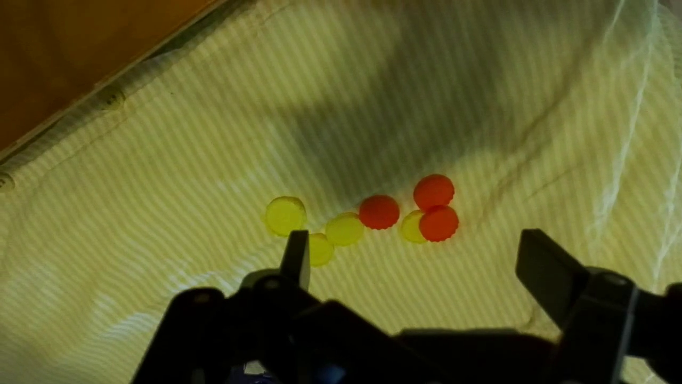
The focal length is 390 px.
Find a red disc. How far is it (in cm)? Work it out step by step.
Location: (439, 224)
Endpoints: (422, 234), (456, 215)
Apparent size = √((456 − 422)² + (234 − 215)²) = 39 px
Real size ≈ 3.1 cm
Depth = focal length × real size ÷ apparent size = 390 × 3.1 ÷ 39 = 31.0 cm
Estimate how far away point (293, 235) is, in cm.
14.9
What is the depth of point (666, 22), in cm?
25.2
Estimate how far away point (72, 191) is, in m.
0.293
